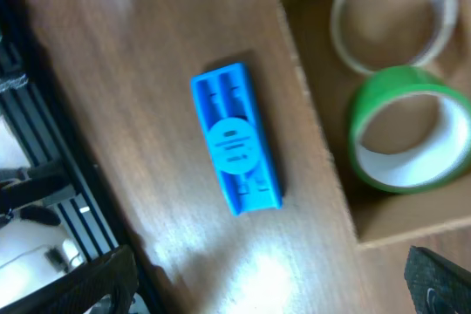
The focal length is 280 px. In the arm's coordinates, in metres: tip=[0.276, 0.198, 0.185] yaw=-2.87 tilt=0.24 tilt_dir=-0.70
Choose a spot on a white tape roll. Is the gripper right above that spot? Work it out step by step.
White tape roll: pixel (446, 20)
Going straight down, the gripper lands at: (302, 146)
Offset right in the picture ≈ 0.110 m
Offset up in the picture ≈ 0.109 m
Picture right, in the arm's axes = (cos(yaw), sin(yaw)) = (cos(-2.87), sin(-2.87)) = (-0.963, -0.268)
Picture up, in the arm's axes = (-sin(yaw), cos(yaw)) = (0.268, -0.963)
Move = offset right × picture right + offset up × picture up = 0.110 × (-0.963, -0.268) + 0.109 × (0.268, -0.963) = (-0.077, -0.134) m
New position = tip + move = (0.276, 0.198) + (-0.077, -0.134) = (0.199, 0.064) m
Distance to move = √((-0.077)² + (-0.134)²) = 0.155 m
Lined up (within 0.02 m)? 0.155 ≥ 0.02, so no
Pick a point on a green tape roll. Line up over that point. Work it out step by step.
Green tape roll: pixel (419, 169)
Going straight down, the gripper lands at: (302, 146)
Offset right in the picture ≈ 0.100 m
Offset up in the picture ≈ -0.009 m
Picture right, in the arm's axes = (cos(yaw), sin(yaw)) = (cos(-2.87), sin(-2.87)) = (-0.963, -0.268)
Picture up, in the arm's axes = (-sin(yaw), cos(yaw)) = (0.268, -0.963)
Move = offset right × picture right + offset up × picture up = 0.100 × (-0.963, -0.268) + (-0.009) × (0.268, -0.963) = (-0.099, -0.018) m
New position = tip + move = (0.276, 0.198) + (-0.099, -0.018) = (0.177, 0.180) m
Distance to move = √((-0.099)² + (-0.018)²) = 0.101 m
Lined up before moving (within 0.02 m)? 0.101 ≥ 0.02, so no
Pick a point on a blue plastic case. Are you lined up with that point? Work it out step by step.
Blue plastic case: pixel (221, 87)
Going straight down, the gripper lands at: (302, 146)
Offset right in the picture ≈ -0.077 m
Offset up in the picture ≈ 0.058 m
Picture right, in the arm's axes = (cos(yaw), sin(yaw)) = (cos(-2.87), sin(-2.87)) = (-0.963, -0.268)
Picture up, in the arm's axes = (-sin(yaw), cos(yaw)) = (0.268, -0.963)
Move = offset right × picture right + offset up × picture up = -0.077 × (-0.963, -0.268) + 0.058 × (0.268, -0.963) = (0.090, -0.035) m
New position = tip + move = (0.276, 0.198) + (0.090, -0.035) = (0.366, 0.163) m
Distance to move = √(0.090² + (-0.035)²) = 0.097 m
Lined up (within 0.02 m)? 0.097 ≥ 0.02, so no
